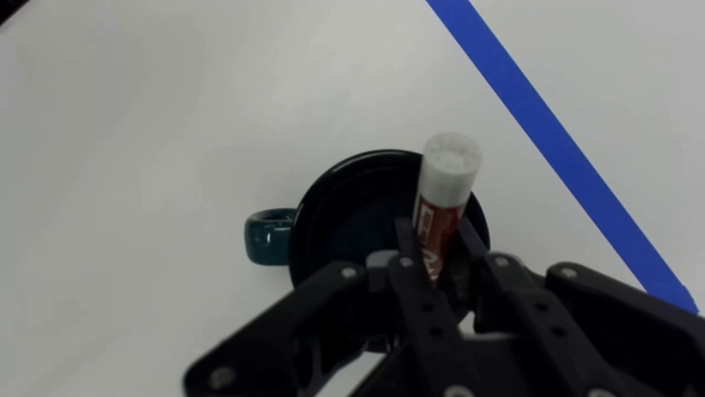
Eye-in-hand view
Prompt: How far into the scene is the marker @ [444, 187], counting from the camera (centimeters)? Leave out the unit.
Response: 13.4

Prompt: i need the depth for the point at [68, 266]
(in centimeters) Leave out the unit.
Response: 29.7

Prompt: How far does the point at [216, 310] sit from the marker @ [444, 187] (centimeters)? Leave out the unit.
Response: 22.9

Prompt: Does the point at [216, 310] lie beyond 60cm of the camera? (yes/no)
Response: No

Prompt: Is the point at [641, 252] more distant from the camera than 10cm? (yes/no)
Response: Yes

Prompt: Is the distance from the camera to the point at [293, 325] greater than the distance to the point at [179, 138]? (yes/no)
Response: No

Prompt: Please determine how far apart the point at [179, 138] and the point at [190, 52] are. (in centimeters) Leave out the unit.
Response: 6.0

